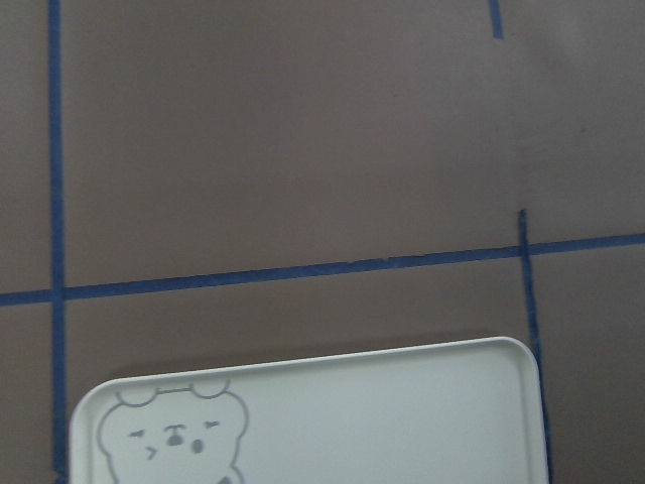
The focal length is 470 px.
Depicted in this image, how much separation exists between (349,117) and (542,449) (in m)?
0.341

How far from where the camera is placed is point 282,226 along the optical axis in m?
0.404

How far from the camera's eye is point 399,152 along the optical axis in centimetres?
42.8

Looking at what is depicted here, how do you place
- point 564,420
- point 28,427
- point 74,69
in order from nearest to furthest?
1. point 28,427
2. point 74,69
3. point 564,420

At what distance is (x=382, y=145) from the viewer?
42.6 cm

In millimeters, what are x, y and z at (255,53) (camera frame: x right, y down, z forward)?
(-60, -170, 418)

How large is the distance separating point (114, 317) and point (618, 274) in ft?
1.498

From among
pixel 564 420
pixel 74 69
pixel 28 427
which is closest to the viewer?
pixel 28 427

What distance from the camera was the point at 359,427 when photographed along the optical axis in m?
0.392

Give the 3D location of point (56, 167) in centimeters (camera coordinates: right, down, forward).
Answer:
(-21.6, -6.3, 38.1)

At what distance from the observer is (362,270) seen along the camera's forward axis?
41.0cm

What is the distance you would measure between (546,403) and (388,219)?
0.219 metres

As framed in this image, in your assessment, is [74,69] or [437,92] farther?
[437,92]

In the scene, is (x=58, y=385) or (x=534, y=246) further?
(x=534, y=246)

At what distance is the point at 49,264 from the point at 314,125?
0.247 metres

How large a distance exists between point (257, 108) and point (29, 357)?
0.272m

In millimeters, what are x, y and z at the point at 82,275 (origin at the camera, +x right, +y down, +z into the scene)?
(-192, 25, 374)

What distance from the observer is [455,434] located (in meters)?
0.404

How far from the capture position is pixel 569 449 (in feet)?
1.380

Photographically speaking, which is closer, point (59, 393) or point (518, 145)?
point (59, 393)

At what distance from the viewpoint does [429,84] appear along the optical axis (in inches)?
17.32

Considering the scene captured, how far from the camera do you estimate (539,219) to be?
44.2 centimetres

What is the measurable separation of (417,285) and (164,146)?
0.249 metres
